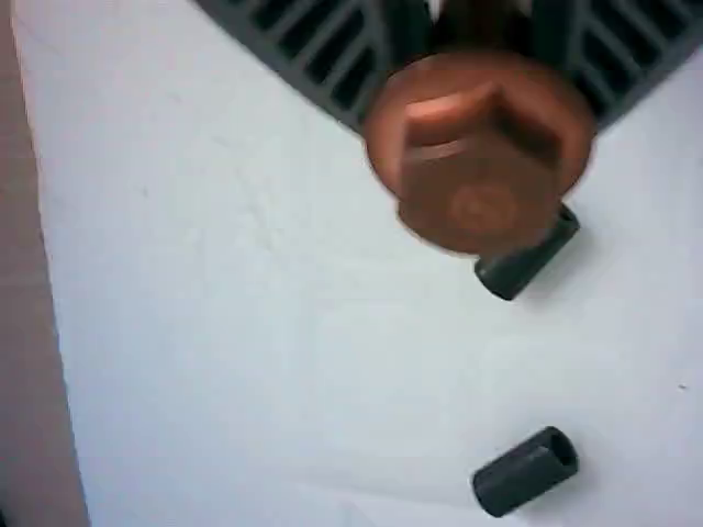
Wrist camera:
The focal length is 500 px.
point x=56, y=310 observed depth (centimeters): 28.3
